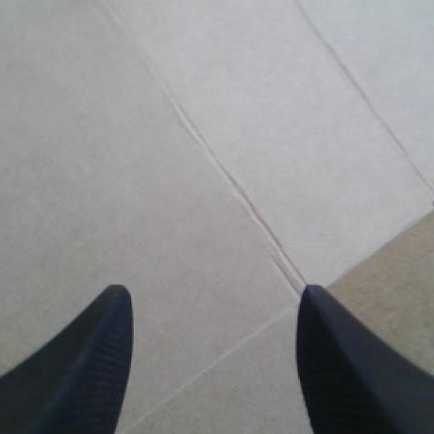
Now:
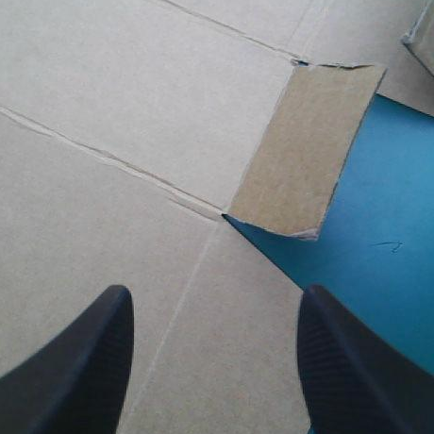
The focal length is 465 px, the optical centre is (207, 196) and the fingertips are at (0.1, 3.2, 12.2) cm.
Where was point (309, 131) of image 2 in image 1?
out of view
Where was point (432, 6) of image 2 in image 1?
out of view
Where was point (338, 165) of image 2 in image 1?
out of view
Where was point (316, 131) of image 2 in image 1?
out of view
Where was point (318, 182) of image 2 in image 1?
out of view
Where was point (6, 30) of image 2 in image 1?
[212, 33]
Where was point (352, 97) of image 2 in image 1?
out of view
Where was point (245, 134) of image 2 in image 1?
[364, 239]
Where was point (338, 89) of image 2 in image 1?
out of view
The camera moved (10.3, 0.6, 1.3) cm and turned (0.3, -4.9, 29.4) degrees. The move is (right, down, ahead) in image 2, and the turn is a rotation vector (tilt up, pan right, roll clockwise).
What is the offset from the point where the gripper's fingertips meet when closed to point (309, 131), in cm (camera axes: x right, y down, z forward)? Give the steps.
Match in image 1: out of view, so can't triangulate
Estimated depth ≈ 22.7 cm
Right of the camera = (x - centre x) · depth / focal length = (309 - 207) · 22.7 / 465 = 5.0 cm
Down from the camera = (y - centre y) · depth / focal length = (131 - 196) · 22.7 / 465 = -3.2 cm
From the fingertips = (right, down, depth) - fingertips = (5.0, -3.2, 22.7) - (0.1, 3.2, 12.2) = (4.9, -6.4, 10.5) cm
If I closed now, would that point be between the fingertips? no
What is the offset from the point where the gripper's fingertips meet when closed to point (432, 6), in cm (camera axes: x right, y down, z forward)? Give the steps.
Match in image 1: out of view, so can't triangulate
Estimated depth ≈ 19.4 cm
Right of the camera ≈ 9.3 cm
Down from the camera ≈ -7.8 cm
From the fingertips = (right, down, depth) - fingertips = (9.3, -7.8, 19.4) - (0.1, 3.2, 12.2) = (9.2, -11.0, 7.2) cm
If I closed now, would that point be between the fingertips? no
